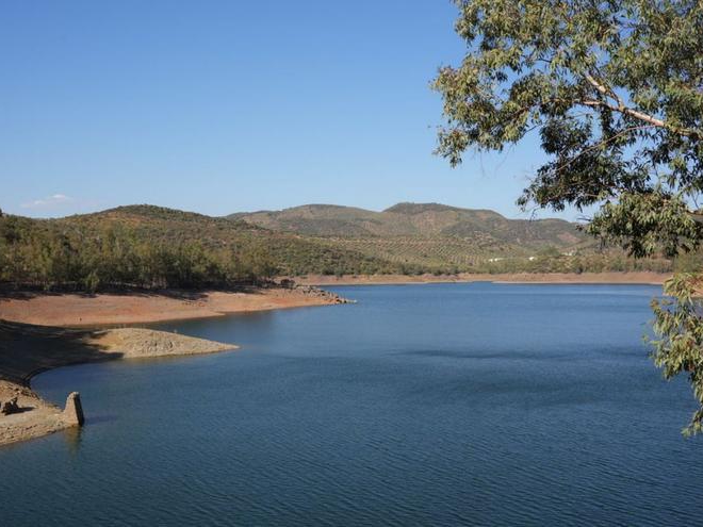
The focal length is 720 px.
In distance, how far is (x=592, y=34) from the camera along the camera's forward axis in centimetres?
1150

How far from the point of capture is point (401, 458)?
22980 millimetres

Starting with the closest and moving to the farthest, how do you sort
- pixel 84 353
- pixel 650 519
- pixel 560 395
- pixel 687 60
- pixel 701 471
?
pixel 687 60, pixel 650 519, pixel 701 471, pixel 560 395, pixel 84 353

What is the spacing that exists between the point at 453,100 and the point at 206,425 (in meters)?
19.0

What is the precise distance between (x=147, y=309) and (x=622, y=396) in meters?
55.3

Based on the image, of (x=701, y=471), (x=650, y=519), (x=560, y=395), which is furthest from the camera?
(x=560, y=395)

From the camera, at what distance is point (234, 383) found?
121 ft

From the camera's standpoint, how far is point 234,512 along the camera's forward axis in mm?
18284

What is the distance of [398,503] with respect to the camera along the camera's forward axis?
18909 mm

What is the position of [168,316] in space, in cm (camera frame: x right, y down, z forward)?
(-1982, 578, 7702)

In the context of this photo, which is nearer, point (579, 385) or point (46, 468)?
point (46, 468)

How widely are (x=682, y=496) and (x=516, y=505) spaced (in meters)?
4.51

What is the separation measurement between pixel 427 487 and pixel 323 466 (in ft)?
11.8

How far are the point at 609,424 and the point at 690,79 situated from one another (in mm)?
18937

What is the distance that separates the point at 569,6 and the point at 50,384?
108 ft

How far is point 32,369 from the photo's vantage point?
39935 mm

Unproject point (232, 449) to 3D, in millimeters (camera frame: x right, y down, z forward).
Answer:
(-4013, 6291, 24081)

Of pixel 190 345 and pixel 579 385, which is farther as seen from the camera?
pixel 190 345

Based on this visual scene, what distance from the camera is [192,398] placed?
3274 centimetres

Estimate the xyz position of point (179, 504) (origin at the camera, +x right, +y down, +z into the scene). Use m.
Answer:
(-4.56, 6.38, 18.82)

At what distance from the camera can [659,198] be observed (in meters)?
11.0

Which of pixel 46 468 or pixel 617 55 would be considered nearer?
pixel 617 55

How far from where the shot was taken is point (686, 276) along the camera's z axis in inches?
408
